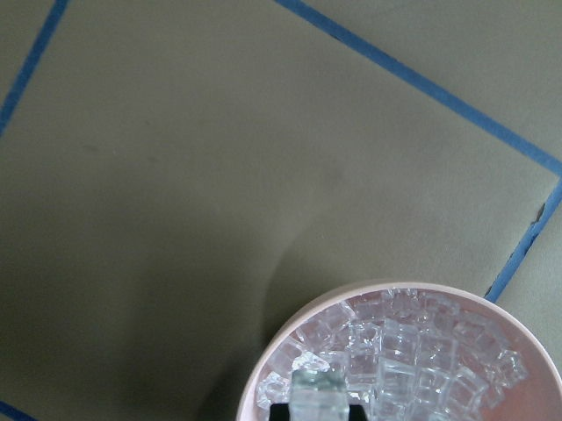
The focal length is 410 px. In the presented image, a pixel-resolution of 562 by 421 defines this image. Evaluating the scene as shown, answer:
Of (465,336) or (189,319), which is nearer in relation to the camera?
(465,336)

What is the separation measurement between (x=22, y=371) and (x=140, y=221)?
0.166 metres

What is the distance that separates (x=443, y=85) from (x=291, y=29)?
125 mm

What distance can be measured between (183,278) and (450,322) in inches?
8.02

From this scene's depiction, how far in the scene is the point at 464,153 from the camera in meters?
0.321

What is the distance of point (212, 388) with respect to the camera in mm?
341

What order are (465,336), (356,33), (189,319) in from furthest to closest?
(189,319) > (356,33) > (465,336)

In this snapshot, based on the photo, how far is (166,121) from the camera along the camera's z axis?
31.8cm

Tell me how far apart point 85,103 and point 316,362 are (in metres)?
0.260

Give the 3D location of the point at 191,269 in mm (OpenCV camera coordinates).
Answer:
(-73, 49, 331)

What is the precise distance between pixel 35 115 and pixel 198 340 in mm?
222

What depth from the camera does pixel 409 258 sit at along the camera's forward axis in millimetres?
330

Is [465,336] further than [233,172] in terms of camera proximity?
No

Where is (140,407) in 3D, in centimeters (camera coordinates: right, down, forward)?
(-12.0, 16.8, 34.3)

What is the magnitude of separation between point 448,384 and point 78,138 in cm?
32.7

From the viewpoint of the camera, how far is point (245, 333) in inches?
13.24

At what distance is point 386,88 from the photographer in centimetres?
31.5

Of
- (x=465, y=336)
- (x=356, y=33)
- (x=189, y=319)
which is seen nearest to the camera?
(x=465, y=336)

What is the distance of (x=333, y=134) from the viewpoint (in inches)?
12.57

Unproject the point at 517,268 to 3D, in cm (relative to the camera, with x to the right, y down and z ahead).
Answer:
(19.2, 4.9, 33.1)

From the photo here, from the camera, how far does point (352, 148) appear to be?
320 mm

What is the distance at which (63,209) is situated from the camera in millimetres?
326
